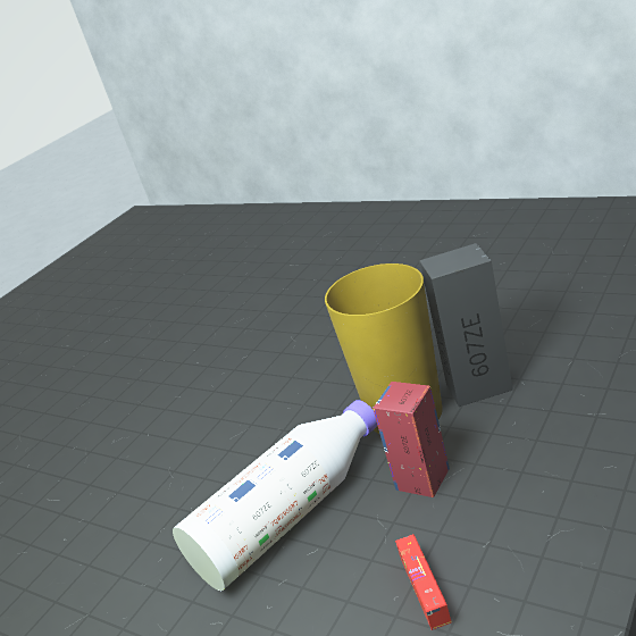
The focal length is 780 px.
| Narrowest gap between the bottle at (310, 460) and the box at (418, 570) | 8.2 cm |
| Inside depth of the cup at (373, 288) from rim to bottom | 13.0 cm |
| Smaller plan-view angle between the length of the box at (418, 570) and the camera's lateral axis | 77° |
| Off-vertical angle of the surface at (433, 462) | 0° |
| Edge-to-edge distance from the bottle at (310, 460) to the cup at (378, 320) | 0.6 cm |
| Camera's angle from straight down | 61° |
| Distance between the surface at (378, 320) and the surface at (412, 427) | 9.3 cm |
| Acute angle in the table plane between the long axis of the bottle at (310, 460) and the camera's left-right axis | 44° |
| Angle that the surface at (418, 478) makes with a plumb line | 0° |
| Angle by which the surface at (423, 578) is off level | 0° |
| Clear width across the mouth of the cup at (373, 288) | 8.3 cm |
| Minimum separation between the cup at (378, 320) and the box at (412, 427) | 3.0 cm |
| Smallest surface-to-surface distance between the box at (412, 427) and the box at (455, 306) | 7.9 cm |
